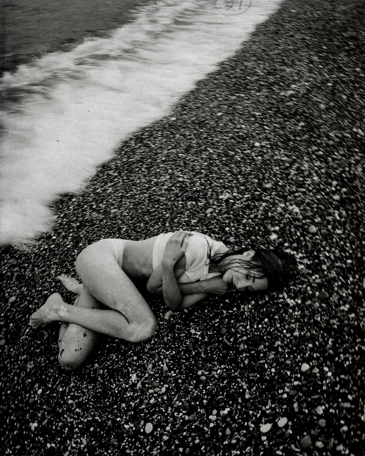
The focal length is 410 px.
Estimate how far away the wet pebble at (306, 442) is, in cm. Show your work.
Edges: (306, 435), (306, 448)
Actual size ≈ 4.7 cm
Apparent size = 448 - 435 = 13 px
Distance from the camera = focal length · actual size / apparent size = 410 · 4.7 / 13 = 148.2 cm
